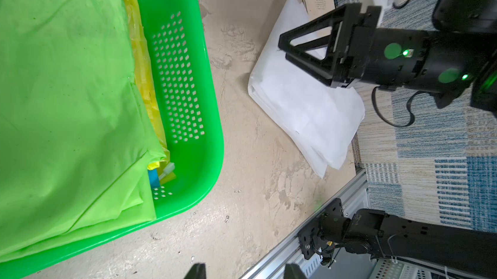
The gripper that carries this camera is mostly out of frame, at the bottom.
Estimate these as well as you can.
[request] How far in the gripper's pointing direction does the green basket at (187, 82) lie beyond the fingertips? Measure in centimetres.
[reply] Along where the gripper points, the separation between its tips and the green basket at (187, 82) is 19.0 centimetres.
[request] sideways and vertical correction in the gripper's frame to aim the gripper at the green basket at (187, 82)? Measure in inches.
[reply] The in-plane displacement from the gripper axis to the green basket at (187, 82) amounts to 3.0 inches to the left and 2.4 inches up.
